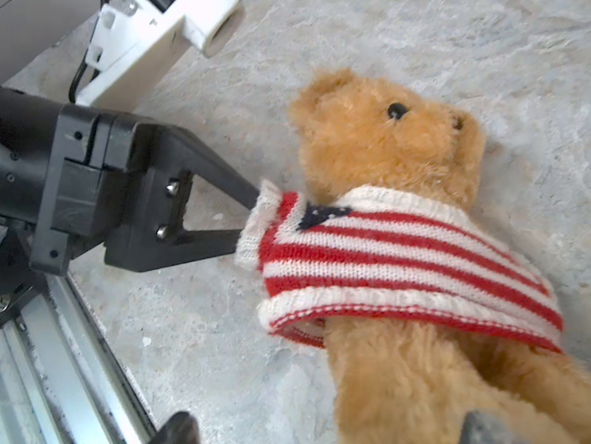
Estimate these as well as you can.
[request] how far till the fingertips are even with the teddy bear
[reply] 2.7 in
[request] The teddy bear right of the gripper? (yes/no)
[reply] yes
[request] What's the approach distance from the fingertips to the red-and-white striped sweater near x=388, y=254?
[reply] 3.8 in
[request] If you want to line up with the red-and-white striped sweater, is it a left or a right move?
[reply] right
